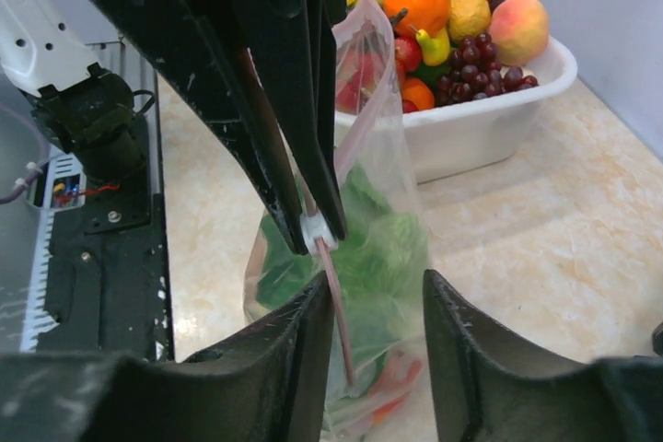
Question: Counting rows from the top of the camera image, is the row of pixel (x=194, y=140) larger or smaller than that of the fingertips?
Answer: Smaller.

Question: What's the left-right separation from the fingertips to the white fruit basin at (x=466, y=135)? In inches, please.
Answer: Right 4 in.

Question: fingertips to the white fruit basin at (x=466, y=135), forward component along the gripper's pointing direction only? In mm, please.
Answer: 302 mm.

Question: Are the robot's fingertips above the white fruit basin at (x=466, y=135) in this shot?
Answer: No.

